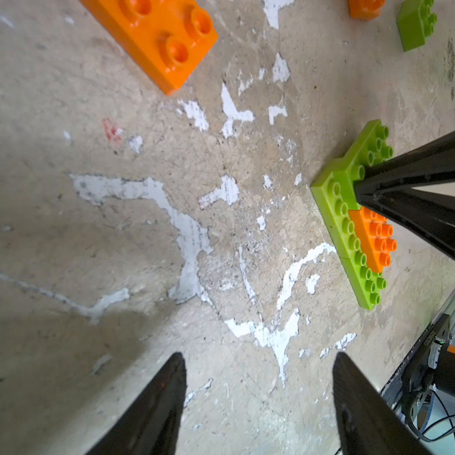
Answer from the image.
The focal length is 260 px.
Operator: How distant is the small orange studded brick near x=375, y=240 from the gripper fingertips? Answer in a sentence.
Robot: I'd put it at 0.144 m.
Operator: How much reach is still needed along the approach axis to get level with the longer lime green brick near x=369, y=287? Answer in a sentence.
Robot: I'd say 0.103 m.
Operator: If the gripper were to line up with the longer lime green brick near x=369, y=287, would it shift left or right? Tell me briefly.
Robot: Right, I think.
